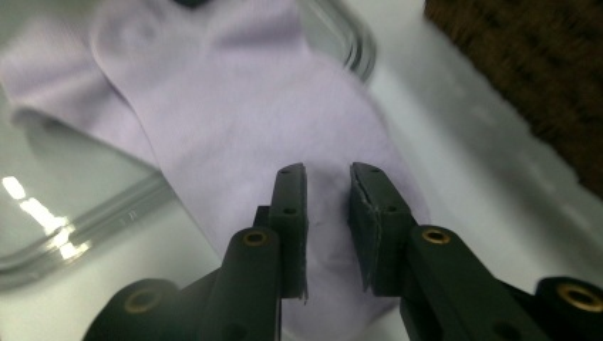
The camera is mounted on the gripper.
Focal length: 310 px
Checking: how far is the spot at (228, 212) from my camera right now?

Maybe 10.3 cm.

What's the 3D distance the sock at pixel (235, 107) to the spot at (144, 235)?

It's about 6.3 cm.

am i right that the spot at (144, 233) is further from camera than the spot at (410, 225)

yep

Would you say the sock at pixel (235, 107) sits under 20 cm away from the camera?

yep

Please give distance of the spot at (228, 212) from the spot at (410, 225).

That's roughly 5.9 cm.

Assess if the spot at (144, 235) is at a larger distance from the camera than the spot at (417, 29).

nope

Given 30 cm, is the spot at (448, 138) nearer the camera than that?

yep

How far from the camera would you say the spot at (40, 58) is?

It's about 12.6 cm away.

